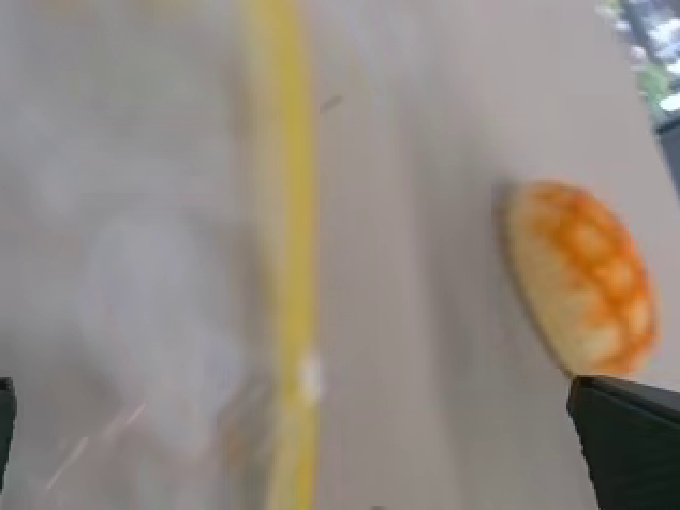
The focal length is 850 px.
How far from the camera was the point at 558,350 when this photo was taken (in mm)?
328

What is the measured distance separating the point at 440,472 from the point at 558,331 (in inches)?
4.92

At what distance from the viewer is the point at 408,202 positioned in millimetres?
278

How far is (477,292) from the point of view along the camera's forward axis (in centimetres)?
29.6

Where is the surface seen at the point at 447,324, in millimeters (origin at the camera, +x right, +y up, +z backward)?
(32, -22, -264)

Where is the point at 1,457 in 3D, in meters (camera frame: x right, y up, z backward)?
(-0.038, -0.023, -0.089)

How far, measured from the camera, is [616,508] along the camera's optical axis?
0.312 feet

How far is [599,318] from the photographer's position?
332mm

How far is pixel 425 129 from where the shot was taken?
12.44 inches

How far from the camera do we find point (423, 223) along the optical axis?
0.921ft

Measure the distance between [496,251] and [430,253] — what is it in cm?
5.9

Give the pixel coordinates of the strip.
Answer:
[282,294]

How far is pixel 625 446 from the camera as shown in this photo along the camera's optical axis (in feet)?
0.307
